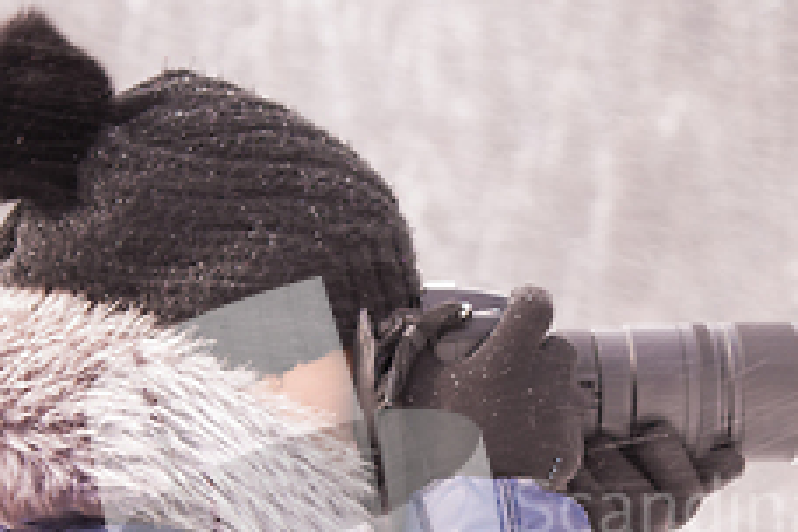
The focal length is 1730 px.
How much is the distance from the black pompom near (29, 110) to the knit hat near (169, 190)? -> The Euclidean distance from the black pompom near (29, 110) to the knit hat near (169, 190) measures 0.08 m.
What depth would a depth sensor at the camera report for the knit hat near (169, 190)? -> The knit hat near (169, 190) lies at roughly 0.94 m from the camera.
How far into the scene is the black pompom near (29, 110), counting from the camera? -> The black pompom near (29, 110) lies at roughly 0.92 m from the camera.
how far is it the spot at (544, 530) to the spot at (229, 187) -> The estimated distance from the spot at (229, 187) to the spot at (544, 530) is 0.26 m.
